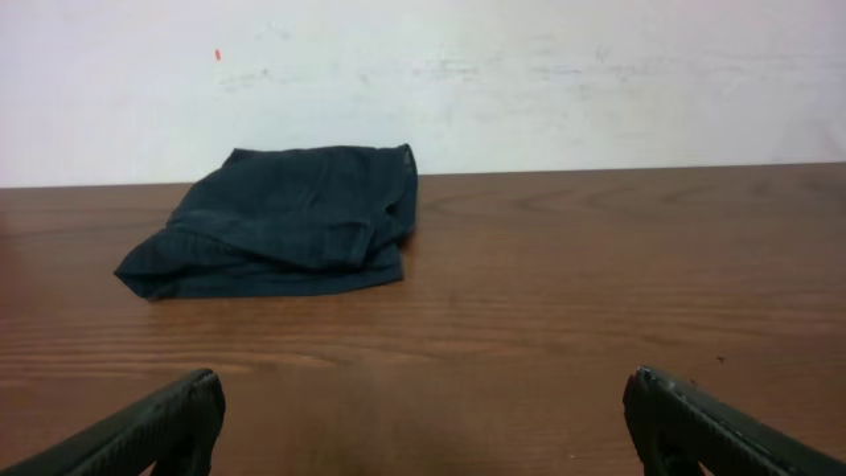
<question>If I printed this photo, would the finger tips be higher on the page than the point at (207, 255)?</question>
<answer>No.</answer>
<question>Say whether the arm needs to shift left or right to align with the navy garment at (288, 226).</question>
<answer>Left.</answer>
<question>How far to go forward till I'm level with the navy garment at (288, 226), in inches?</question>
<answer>10.9 in.</answer>
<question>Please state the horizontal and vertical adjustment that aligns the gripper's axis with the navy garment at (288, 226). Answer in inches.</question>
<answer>Left: 4.8 in, then down: 3.4 in.</answer>
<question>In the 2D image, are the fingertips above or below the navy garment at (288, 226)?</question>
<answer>Below.</answer>
